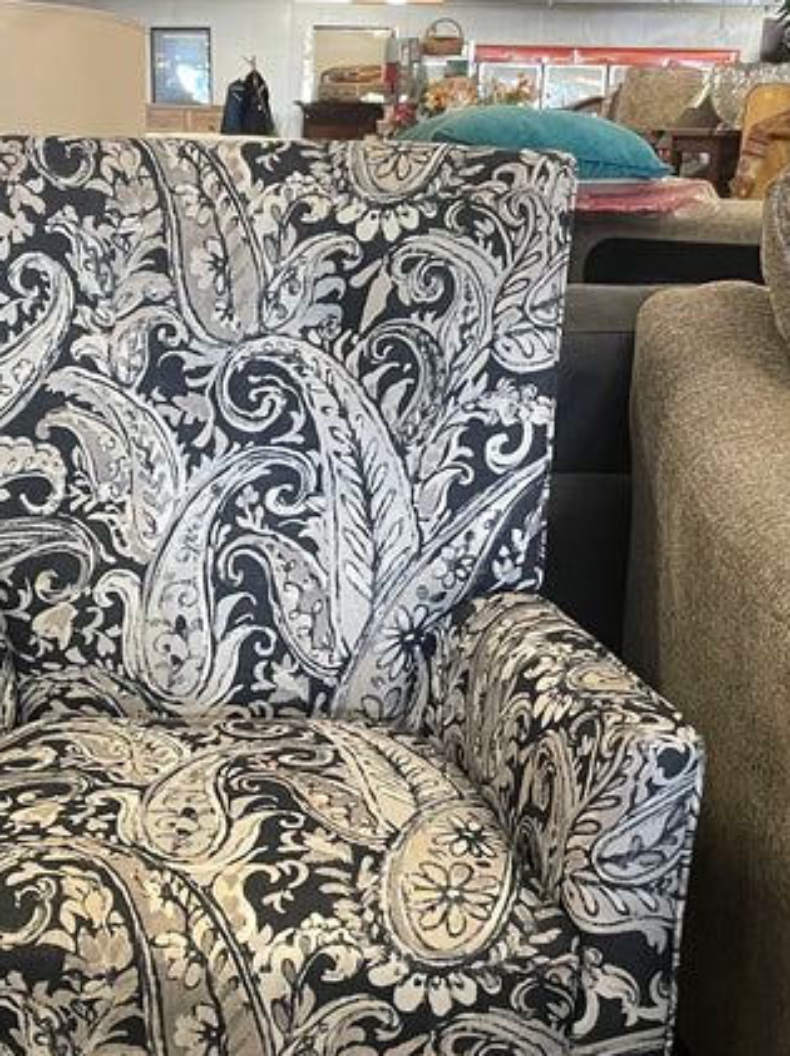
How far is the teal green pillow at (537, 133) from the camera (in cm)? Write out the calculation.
Edges: (432, 117), (670, 171)
True size ≈ 34.7 cm
Apparent size = √((670 - 432)² + (171 - 117)²) = 244 px
Focal length ≈ 1610 px
Depth = focal length · true size / apparent size = 1610 · 34.7 / 244 = 229.0 cm
